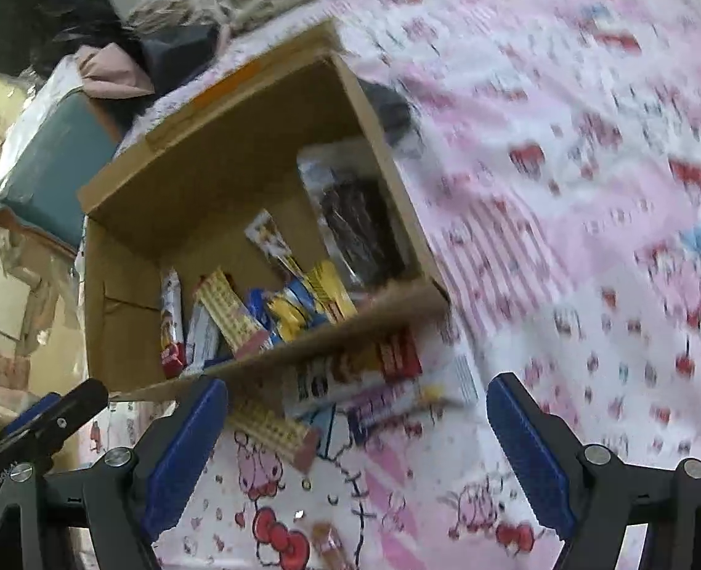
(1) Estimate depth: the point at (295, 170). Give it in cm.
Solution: Looks like 33.9 cm.
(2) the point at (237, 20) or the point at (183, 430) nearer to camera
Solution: Pretty sure it's the point at (183, 430).
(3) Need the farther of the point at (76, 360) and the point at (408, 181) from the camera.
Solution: The point at (76, 360) is further.
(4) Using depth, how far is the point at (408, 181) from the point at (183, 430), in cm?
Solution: Around 28.8 cm.
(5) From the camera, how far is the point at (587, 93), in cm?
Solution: I'd estimate 25.9 cm.
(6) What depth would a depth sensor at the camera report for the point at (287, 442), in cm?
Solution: Roughly 25.7 cm.
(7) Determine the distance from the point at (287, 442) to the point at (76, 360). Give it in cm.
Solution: Somewhere around 164.7 cm.
